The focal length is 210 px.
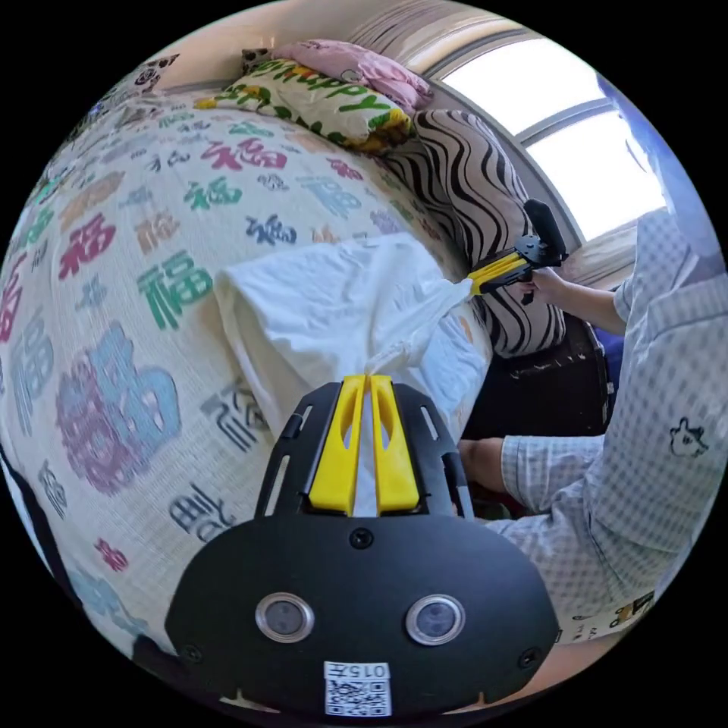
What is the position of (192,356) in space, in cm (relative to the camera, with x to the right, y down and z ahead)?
(-19.9, -1.4, 19.2)

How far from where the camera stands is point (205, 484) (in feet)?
0.55

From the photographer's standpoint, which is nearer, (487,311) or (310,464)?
(310,464)

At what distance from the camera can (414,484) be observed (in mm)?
65

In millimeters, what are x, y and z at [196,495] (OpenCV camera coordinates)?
(-184, 134, 158)

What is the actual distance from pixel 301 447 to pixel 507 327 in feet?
2.46

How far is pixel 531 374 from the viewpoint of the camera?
2.078 ft

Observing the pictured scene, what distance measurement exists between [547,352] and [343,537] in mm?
866

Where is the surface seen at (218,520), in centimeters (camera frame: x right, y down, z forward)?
(-16.5, 16.5, 16.3)

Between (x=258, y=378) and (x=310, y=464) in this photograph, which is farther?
(x=258, y=378)

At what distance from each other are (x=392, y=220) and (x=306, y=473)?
0.64 metres

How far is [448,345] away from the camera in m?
0.48

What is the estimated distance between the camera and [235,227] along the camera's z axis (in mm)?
247

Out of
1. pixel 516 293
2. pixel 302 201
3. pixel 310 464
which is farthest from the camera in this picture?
pixel 516 293

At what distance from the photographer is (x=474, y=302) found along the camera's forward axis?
0.66 m

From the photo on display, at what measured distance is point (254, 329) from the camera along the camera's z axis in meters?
0.23

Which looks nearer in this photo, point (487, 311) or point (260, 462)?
point (260, 462)

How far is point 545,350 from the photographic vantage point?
612mm

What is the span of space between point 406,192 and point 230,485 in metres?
1.02

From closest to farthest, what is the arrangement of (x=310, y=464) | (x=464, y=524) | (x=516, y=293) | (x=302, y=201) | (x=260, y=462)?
(x=464, y=524)
(x=310, y=464)
(x=260, y=462)
(x=302, y=201)
(x=516, y=293)

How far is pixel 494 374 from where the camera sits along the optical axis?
73.4 cm

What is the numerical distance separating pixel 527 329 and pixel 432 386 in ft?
1.56

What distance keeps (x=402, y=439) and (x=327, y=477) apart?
0.03m
